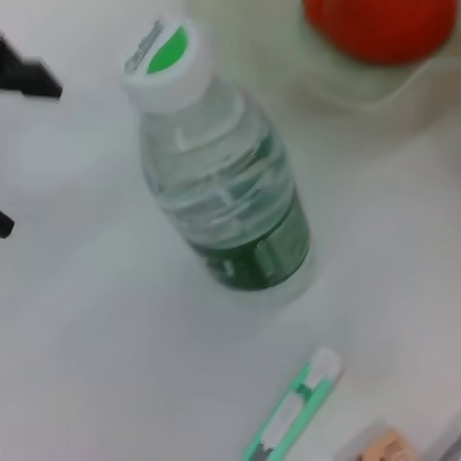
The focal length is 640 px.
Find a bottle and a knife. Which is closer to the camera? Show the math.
Bottle: pixel (219, 186), depth ≈ 24.4 cm
Knife: pixel (288, 412), depth ≈ 30.8 cm
Comparison: 24.4 < 30.8
Closer: bottle
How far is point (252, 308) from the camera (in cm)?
34.2
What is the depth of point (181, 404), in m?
0.33
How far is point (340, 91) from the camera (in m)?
0.40
